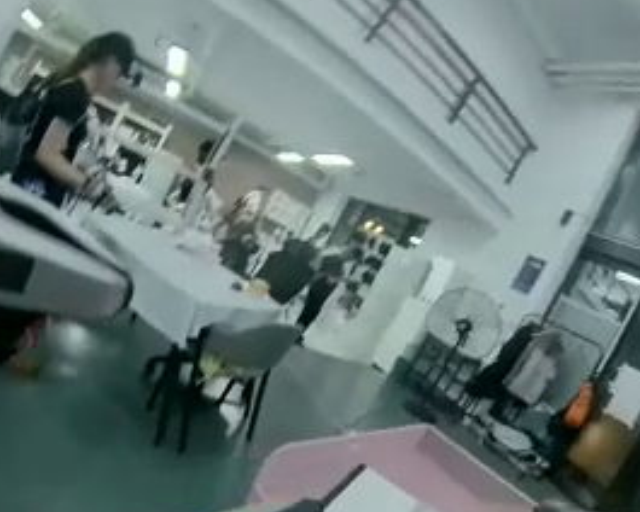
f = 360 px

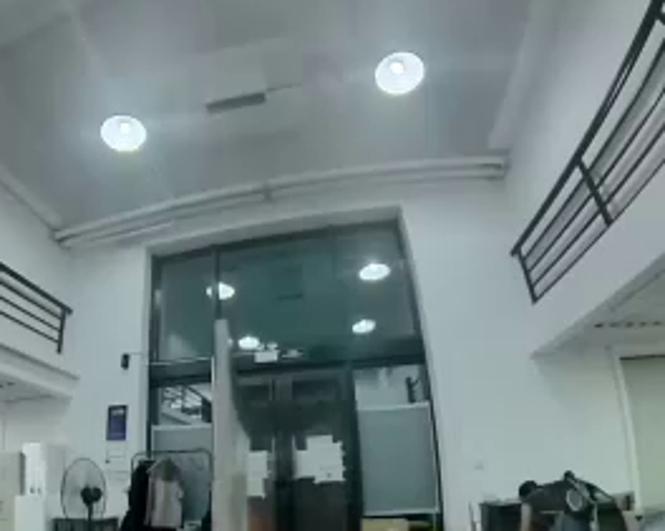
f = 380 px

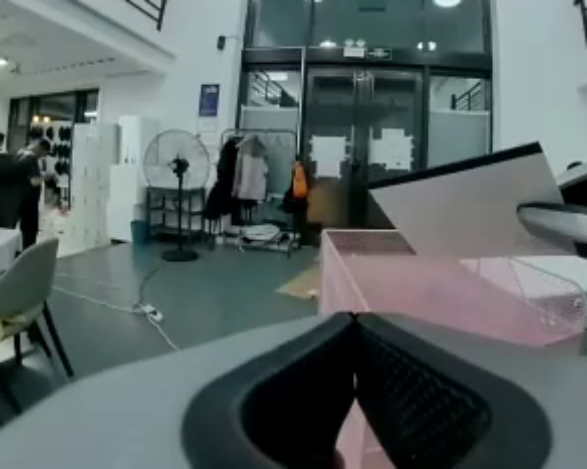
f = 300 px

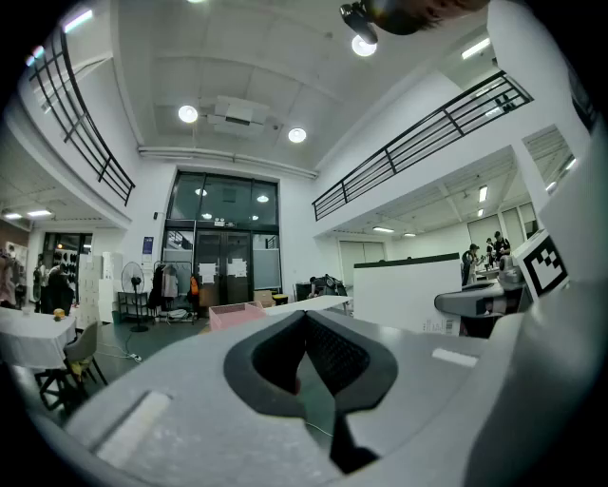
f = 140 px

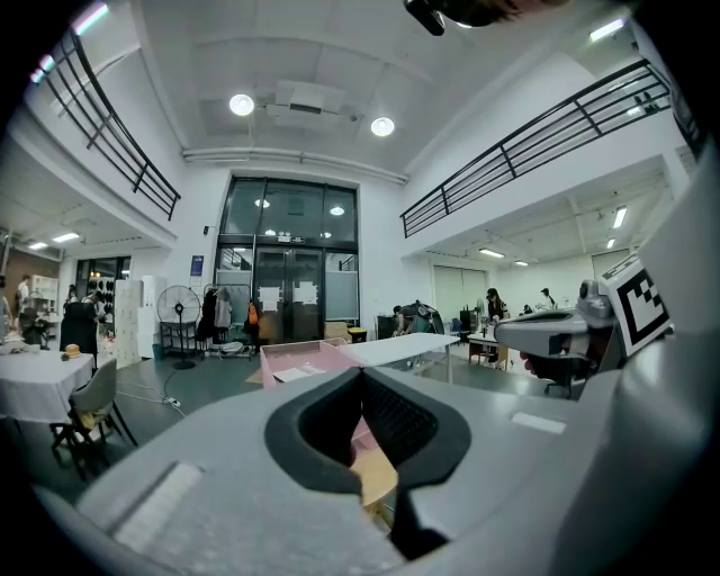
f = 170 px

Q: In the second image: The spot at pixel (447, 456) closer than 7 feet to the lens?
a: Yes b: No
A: b
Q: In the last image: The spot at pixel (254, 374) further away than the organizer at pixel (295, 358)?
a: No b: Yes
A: b
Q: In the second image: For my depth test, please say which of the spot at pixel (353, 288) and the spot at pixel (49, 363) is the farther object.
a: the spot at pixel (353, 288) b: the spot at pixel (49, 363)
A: a
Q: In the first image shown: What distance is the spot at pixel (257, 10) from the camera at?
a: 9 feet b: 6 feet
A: a
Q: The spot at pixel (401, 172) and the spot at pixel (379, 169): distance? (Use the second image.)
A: 1 foot
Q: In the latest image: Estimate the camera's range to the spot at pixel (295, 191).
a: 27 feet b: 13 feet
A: b
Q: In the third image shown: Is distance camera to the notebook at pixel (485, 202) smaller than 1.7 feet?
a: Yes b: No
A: a
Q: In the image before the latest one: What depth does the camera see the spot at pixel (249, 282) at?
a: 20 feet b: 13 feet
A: b
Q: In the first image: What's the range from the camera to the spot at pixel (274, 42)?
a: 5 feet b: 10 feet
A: b
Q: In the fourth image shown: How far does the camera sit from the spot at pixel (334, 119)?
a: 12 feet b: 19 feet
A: a
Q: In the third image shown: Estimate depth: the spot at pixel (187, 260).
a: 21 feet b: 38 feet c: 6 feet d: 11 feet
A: d
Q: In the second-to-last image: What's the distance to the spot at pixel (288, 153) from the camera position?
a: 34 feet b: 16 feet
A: b
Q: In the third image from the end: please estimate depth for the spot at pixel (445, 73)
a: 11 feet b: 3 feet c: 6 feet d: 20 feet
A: a
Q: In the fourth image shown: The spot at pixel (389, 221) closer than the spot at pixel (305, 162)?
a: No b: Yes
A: b
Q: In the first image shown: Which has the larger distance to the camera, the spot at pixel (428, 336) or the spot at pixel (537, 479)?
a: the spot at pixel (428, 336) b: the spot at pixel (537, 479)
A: a
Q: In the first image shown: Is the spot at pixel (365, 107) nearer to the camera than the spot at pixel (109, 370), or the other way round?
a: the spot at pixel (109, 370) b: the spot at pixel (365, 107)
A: a
